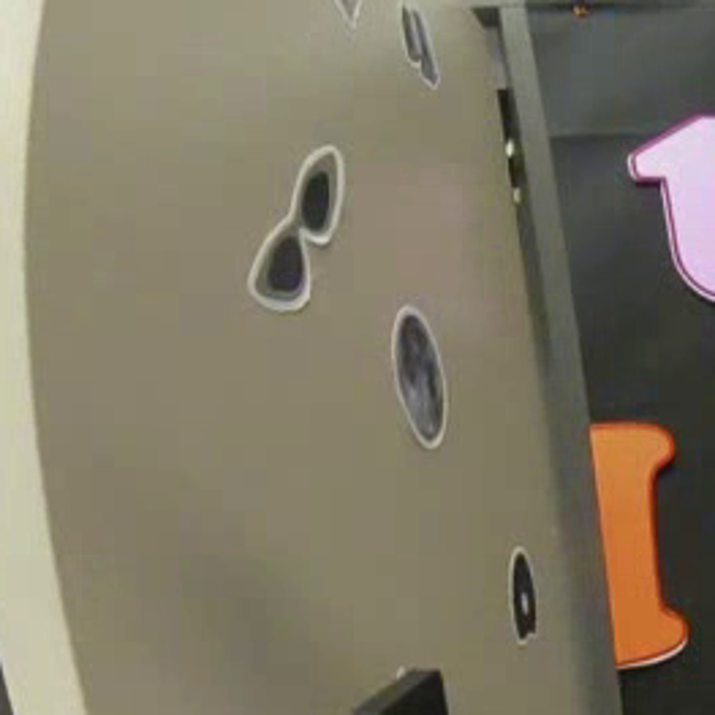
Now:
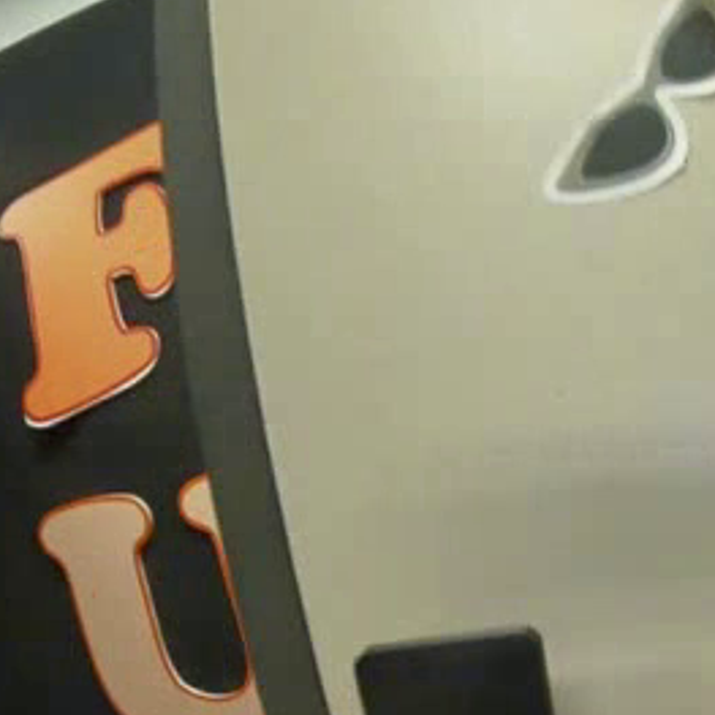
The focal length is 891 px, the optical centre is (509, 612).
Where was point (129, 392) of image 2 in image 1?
out of view
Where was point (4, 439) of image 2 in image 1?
out of view
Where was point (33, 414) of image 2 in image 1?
out of view
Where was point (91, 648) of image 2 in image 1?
out of view
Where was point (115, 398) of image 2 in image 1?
out of view
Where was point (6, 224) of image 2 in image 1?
out of view
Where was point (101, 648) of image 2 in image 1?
out of view
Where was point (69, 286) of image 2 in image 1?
out of view
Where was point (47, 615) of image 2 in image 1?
out of view
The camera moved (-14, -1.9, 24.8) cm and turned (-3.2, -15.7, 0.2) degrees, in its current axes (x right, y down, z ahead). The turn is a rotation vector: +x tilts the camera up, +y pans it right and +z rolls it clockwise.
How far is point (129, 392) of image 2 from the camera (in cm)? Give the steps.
Match in image 1: out of view, so can't triangulate
Estimated depth ≈ 70.7 cm
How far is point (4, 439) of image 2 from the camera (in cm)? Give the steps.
Match in image 1: out of view, so can't triangulate
Estimated depth ≈ 75.0 cm
